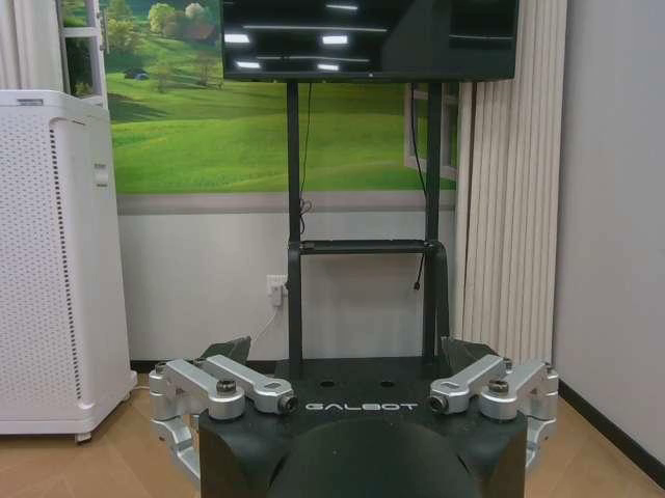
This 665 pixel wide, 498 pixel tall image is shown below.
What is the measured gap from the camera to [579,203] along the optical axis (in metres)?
1.411

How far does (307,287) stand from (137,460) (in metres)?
0.833

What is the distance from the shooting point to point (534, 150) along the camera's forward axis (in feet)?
4.751

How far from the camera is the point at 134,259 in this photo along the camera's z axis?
1.675 meters

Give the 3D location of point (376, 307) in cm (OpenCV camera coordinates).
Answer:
(20.4, 23.2, 170.0)

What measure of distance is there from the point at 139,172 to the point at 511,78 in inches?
55.68

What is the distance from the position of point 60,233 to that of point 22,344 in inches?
14.18

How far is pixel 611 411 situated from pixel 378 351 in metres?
0.825

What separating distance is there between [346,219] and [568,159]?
0.843 meters

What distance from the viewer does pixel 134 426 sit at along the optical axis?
136.1 cm

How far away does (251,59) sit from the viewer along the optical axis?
1.299 m

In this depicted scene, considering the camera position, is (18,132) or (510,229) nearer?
(18,132)

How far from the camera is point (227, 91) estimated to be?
156.2 centimetres

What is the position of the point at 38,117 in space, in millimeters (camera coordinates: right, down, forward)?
(-778, -363, 1083)

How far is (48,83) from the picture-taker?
1439mm

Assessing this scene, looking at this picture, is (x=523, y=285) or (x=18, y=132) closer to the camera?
(x=18, y=132)

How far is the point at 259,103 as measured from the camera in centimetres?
156.8

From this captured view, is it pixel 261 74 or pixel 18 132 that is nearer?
pixel 18 132

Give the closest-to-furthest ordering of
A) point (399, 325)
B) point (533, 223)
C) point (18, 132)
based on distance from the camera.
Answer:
point (18, 132)
point (533, 223)
point (399, 325)

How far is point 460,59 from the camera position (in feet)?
4.348

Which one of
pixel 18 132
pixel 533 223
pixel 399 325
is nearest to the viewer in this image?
pixel 18 132

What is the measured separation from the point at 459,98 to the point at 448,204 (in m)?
0.403

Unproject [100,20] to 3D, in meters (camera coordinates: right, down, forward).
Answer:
(-0.860, -0.880, 1.521)
